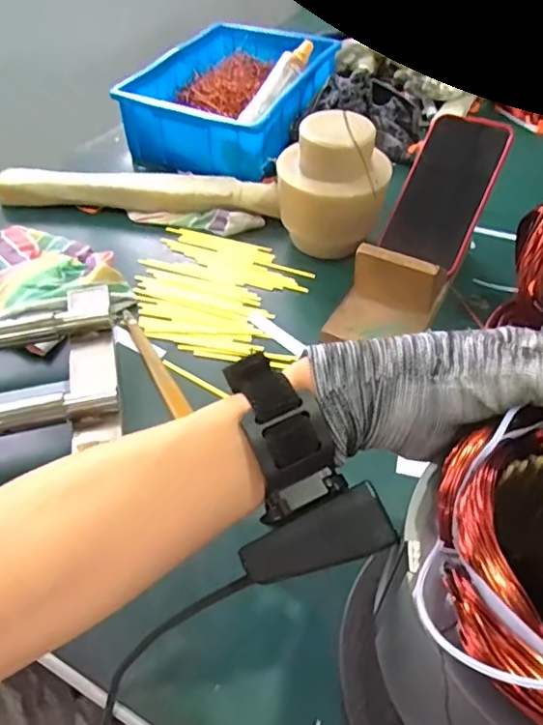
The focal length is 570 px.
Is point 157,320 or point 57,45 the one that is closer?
point 157,320

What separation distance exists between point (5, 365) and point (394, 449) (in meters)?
0.376

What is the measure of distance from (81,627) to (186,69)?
756 mm

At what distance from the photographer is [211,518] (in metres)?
0.249

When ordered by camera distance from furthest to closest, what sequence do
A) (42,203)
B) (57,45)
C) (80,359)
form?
1. (57,45)
2. (42,203)
3. (80,359)

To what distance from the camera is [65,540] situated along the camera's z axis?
0.732ft

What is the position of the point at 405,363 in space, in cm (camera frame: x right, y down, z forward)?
(6.0, 0.1, 25.7)

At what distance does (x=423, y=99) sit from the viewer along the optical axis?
2.647ft

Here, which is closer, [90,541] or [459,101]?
[90,541]

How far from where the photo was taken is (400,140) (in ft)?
2.398

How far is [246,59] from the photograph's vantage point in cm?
76.0

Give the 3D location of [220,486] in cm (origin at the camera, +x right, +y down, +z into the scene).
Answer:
(-2.2, 5.4, 24.7)

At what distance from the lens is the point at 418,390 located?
0.836 feet

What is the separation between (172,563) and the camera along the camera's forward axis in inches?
9.93

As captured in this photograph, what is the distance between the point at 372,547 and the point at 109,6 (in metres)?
1.622

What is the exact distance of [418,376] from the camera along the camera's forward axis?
0.833 feet

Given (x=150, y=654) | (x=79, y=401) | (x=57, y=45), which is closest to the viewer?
(x=150, y=654)

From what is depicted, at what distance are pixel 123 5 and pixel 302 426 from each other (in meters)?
1.602

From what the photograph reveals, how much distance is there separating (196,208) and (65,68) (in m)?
1.129

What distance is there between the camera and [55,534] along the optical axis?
0.222 m

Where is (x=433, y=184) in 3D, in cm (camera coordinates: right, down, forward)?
(15.9, -17.5, 55.9)

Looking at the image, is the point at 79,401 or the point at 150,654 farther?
the point at 79,401

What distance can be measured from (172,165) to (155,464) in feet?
1.837
